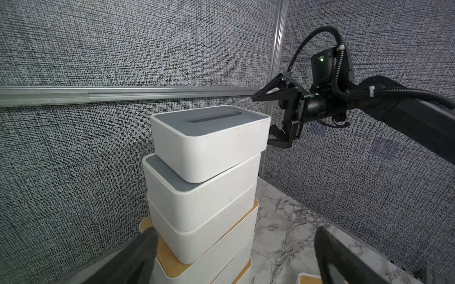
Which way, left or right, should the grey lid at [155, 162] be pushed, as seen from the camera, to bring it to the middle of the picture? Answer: Right.
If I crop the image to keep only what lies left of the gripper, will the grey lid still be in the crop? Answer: Yes.
